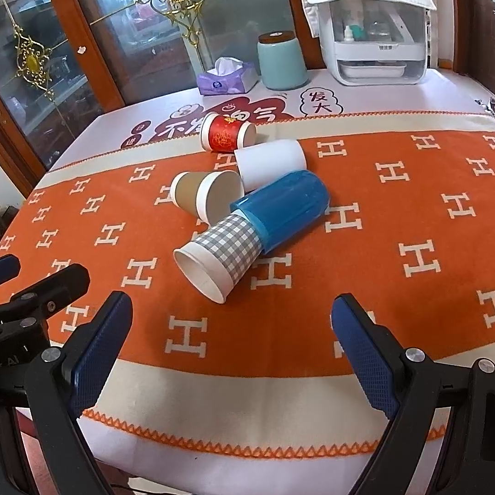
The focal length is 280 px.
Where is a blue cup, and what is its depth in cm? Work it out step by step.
Pixel: (283, 204)
Edge pixels: (270, 183), (301, 231)
Span in pixels = sqrt((301 - 270)^2 + (231 - 183)^2) = 57 px
Real span: about 6.4 cm
Distance = focal length * real span / span in pixels = 280 * 6.4 / 57 = 31.4 cm
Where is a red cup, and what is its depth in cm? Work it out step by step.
Pixel: (225, 132)
Edge pixels: (201, 131), (256, 136)
Span in pixels = sqrt((256 - 201)^2 + (136 - 131)^2) = 55 px
Real span: about 9.2 cm
Distance = focal length * real span / span in pixels = 280 * 9.2 / 55 = 46.8 cm
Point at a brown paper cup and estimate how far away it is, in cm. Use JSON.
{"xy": [205, 195], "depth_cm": 32.9}
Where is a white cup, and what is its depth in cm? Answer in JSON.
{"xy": [270, 162], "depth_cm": 36.7}
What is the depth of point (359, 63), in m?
0.52
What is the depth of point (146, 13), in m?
0.64
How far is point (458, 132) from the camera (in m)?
0.38
